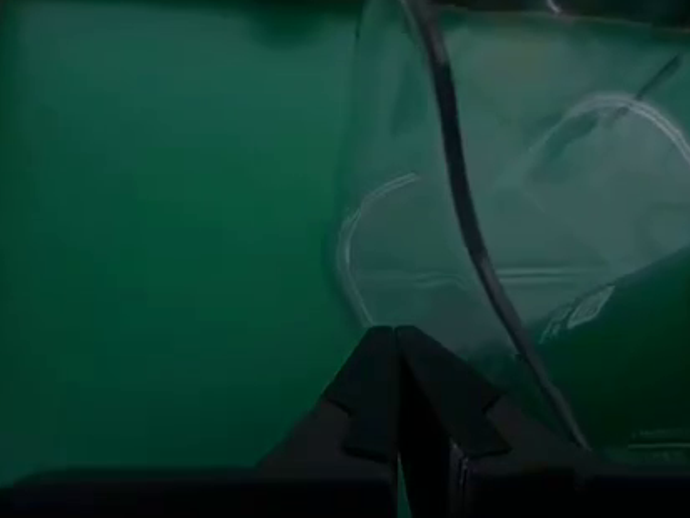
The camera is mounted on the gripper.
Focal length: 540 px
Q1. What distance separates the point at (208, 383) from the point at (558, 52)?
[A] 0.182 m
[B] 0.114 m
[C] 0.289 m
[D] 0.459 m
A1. [A]

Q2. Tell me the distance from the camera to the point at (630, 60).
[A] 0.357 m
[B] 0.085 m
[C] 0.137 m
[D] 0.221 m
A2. [D]

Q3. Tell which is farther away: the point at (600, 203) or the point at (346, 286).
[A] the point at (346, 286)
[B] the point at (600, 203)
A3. [B]

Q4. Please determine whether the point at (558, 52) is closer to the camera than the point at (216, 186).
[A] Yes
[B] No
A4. [B]

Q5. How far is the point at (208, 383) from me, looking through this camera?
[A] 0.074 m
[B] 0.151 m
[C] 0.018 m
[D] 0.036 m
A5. [B]

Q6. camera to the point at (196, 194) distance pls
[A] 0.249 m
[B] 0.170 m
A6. [B]

